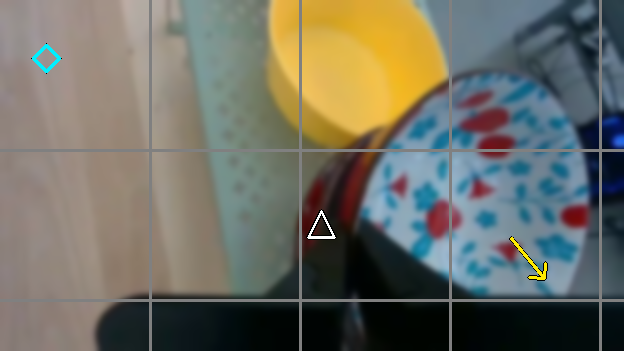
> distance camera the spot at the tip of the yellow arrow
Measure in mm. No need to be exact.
146
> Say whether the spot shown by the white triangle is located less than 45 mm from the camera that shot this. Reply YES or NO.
NO.
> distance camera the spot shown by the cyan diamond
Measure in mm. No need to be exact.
284
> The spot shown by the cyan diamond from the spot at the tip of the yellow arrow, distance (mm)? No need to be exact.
404
